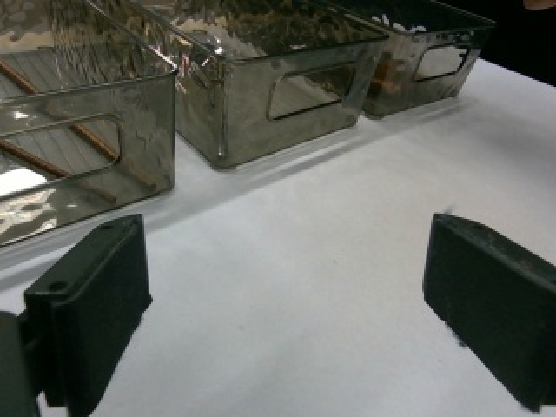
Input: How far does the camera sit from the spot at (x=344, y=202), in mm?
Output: Around 253 millimeters
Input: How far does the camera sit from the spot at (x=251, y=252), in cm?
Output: Around 20.6 centimeters
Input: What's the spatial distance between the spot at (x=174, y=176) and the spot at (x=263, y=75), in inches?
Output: Around 3.2 inches
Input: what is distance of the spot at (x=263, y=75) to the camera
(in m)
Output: Around 0.224 meters
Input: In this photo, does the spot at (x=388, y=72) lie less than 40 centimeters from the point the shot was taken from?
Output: Yes
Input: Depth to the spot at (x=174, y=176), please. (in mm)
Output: Around 228 millimeters
